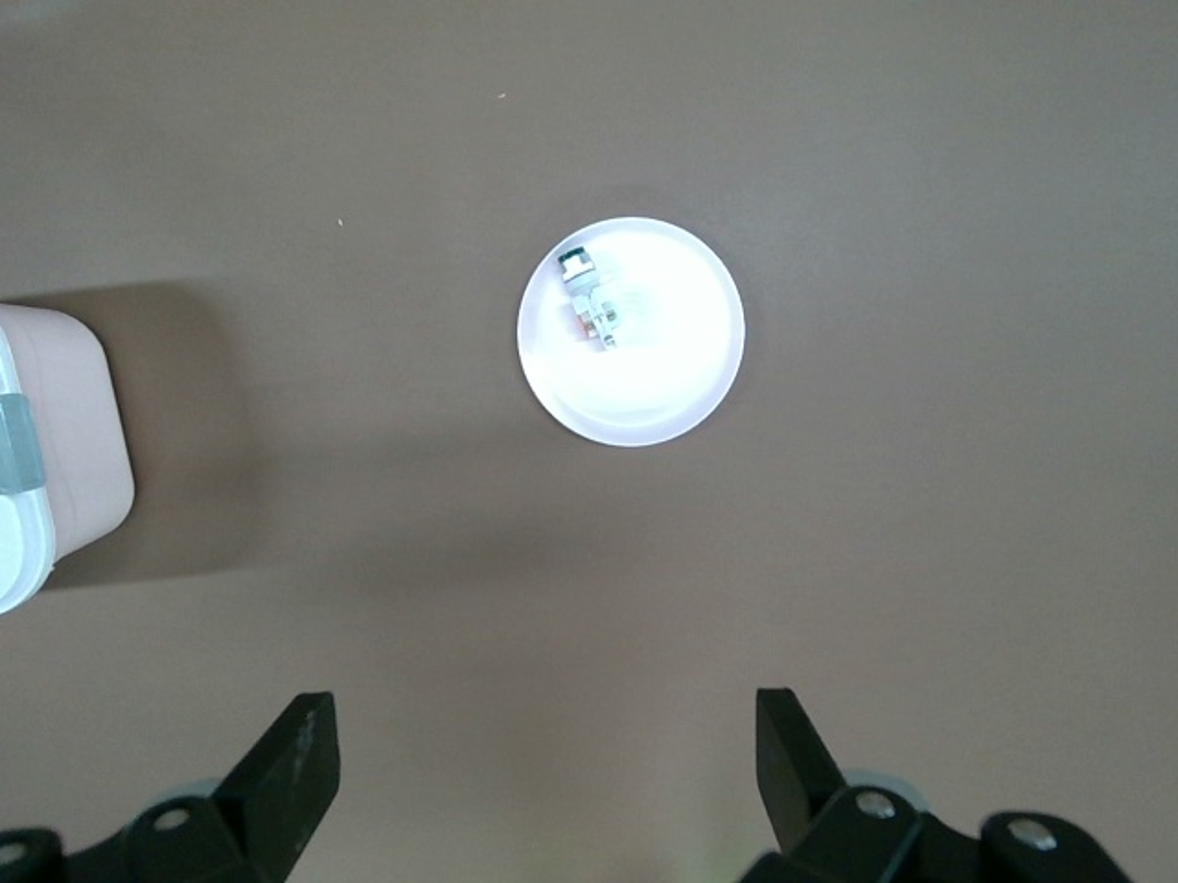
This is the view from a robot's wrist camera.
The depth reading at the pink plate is 23.6 inches.
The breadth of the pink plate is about 7.3 inches.
